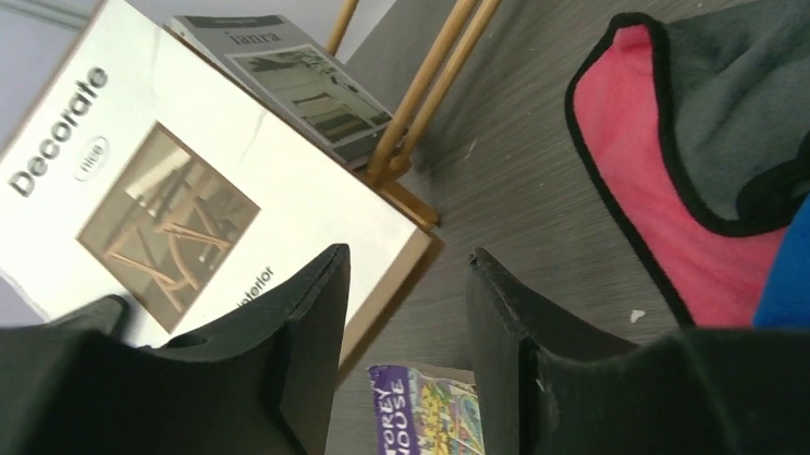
Prompt: Advance the TCP 30 centimetres along its approach direction: would it remain short of the grey book?
Response: yep

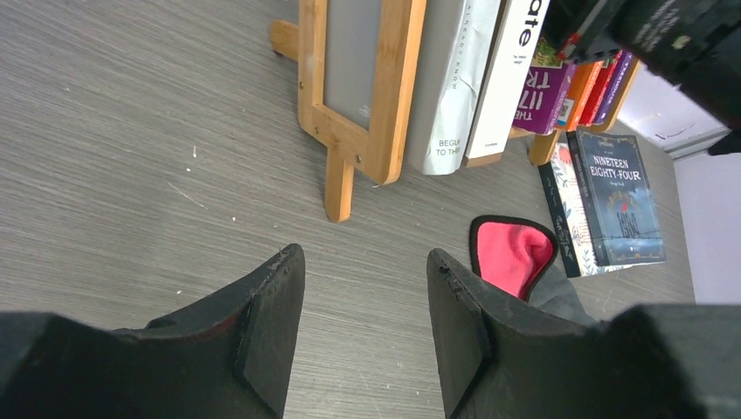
Prompt: Advance the TCP 7.9 centimetres along its approach direction: would it remain short of the red cloth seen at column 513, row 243?
Response: yep

